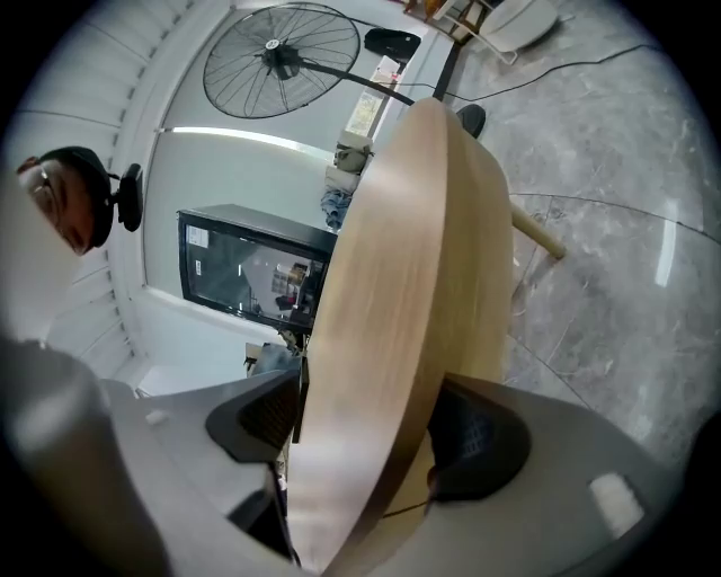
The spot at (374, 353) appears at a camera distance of 8.8 cm.
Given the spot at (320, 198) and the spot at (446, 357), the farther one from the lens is the spot at (320, 198).
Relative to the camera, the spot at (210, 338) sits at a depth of 140.8 cm.
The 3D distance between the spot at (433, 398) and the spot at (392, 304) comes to 4.7 cm.
